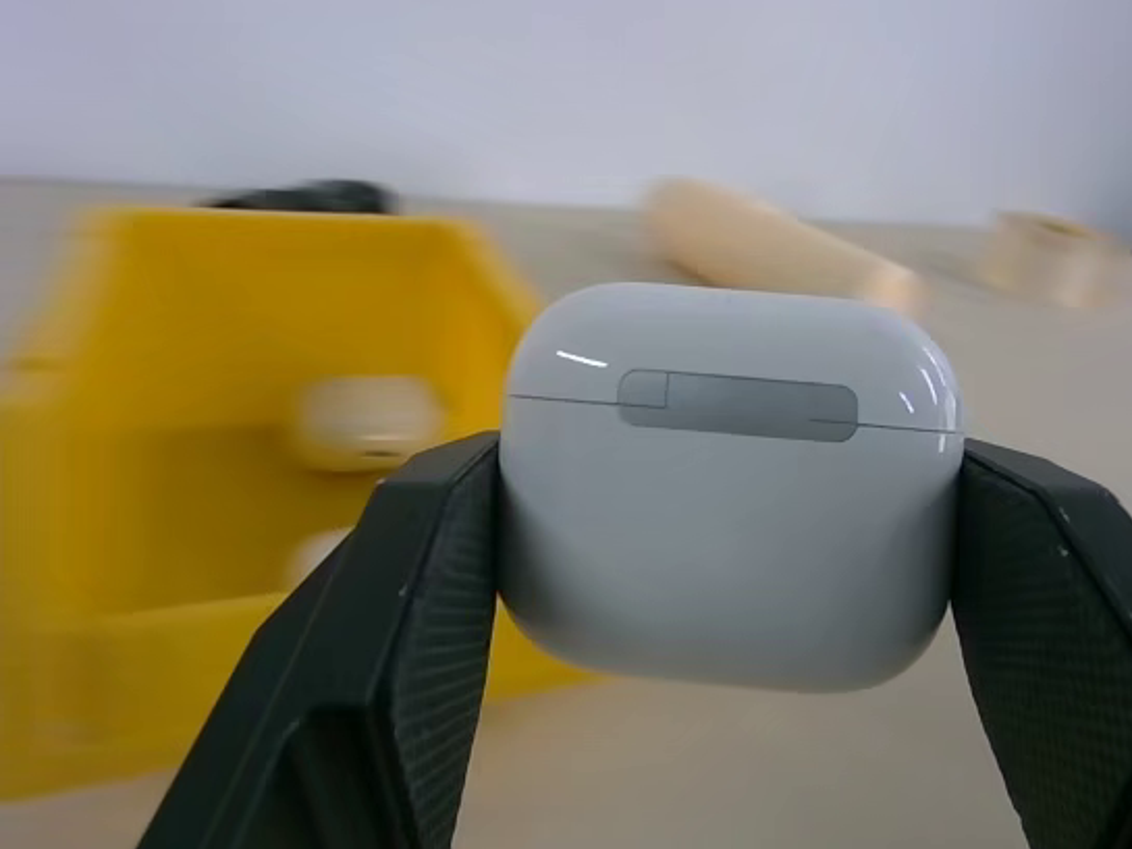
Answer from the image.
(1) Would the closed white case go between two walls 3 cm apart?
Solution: Nope
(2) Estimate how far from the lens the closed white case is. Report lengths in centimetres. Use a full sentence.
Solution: From the lens, the closed white case is about 8.7 cm away.
